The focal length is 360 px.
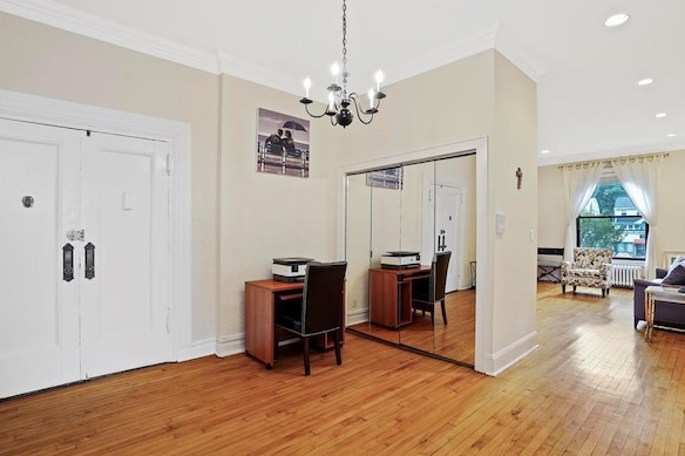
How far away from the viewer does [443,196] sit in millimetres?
3622

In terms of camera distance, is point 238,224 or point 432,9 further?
point 238,224

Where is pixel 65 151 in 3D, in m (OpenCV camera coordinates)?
(-2.25, -0.62, 2.88)

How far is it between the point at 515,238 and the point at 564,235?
6.19 meters

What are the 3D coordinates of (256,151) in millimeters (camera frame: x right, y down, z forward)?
(-943, -833, 3903)

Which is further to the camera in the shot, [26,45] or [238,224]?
[238,224]

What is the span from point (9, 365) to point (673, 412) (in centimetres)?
489

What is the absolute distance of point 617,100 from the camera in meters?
4.71

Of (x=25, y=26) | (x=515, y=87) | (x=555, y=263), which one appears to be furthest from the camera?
(x=555, y=263)

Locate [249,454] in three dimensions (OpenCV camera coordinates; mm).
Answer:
(-543, 1314, 2096)

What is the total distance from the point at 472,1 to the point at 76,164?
340cm

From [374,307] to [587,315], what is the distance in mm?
3451

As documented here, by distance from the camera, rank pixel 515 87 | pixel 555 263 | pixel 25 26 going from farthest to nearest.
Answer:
pixel 555 263 > pixel 515 87 > pixel 25 26

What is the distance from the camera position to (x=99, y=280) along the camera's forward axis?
3056 mm

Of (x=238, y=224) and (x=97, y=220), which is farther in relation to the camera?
(x=238, y=224)

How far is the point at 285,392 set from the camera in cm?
290

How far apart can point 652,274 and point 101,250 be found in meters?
9.26

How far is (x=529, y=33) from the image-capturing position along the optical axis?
10.3 ft

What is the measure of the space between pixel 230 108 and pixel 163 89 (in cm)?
63

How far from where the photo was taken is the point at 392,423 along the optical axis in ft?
7.99

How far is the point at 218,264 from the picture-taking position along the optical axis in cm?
366

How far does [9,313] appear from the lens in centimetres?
269

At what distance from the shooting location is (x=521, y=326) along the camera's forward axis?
12.1 feet
